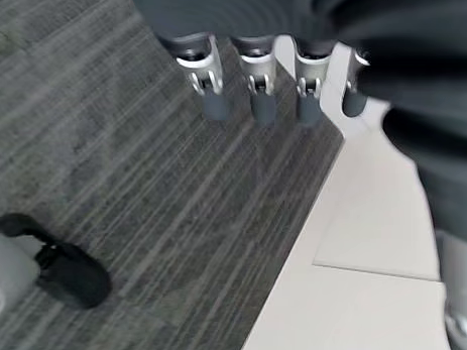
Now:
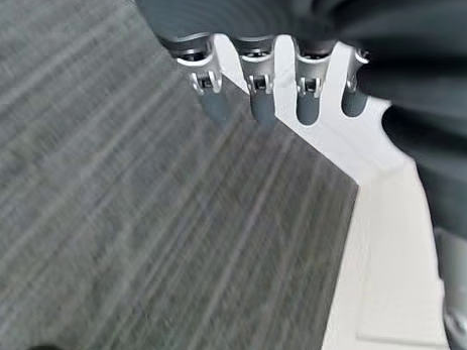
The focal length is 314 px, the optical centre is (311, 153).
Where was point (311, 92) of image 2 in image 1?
on the gripper
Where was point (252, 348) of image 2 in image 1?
[215, 258]
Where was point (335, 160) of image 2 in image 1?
[324, 108]
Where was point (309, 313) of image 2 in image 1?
[274, 240]
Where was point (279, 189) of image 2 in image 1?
[264, 123]
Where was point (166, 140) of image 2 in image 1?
[156, 53]
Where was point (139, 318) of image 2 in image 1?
[112, 210]
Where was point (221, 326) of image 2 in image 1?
[189, 232]
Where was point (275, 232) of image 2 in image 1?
[253, 162]
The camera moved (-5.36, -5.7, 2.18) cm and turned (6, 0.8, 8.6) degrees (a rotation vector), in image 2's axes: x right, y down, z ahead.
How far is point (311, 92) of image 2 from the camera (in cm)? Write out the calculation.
Match in image 1: it moves with the camera, so can't triangulate
Depth by eye ≈ 16.8 cm
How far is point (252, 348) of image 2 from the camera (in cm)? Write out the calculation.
Match in image 1: (215, 258)
Lens distortion: small
Corrected for the turn = (215, 258) rotated by (-6, -0.8, -8.6) degrees = (226, 311)
Disparity in y = 311 - 348 = -37 px
Pixels from centre = 311 - 153 = 158 px
Depth = (focal length * move down - pixels from centre * move ahead) / disparity = (314 * (-5.7) - 158 * 2.18) / (-37) = (-1789.8 - 344.44) / (-37) = -2134.24 / (-37) = 57.7 cm
